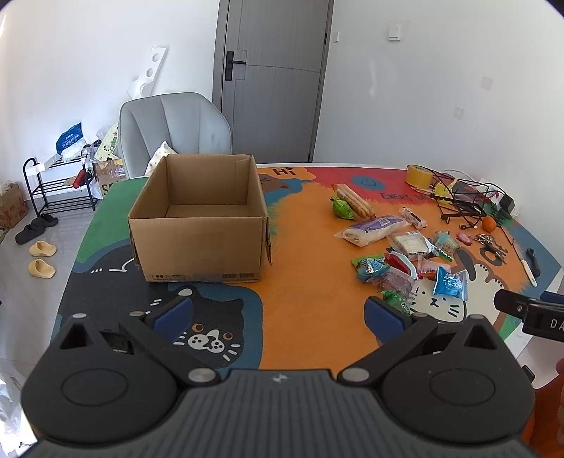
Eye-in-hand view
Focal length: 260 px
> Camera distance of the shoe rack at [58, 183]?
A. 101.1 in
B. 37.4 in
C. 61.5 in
C
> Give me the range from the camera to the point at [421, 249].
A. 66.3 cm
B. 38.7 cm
B
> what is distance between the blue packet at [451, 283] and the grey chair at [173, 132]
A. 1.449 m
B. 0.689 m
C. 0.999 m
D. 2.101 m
C
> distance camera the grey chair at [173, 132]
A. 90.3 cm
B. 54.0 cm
A
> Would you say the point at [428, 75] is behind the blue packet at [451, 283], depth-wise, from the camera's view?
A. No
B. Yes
B
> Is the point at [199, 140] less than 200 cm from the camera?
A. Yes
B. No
A
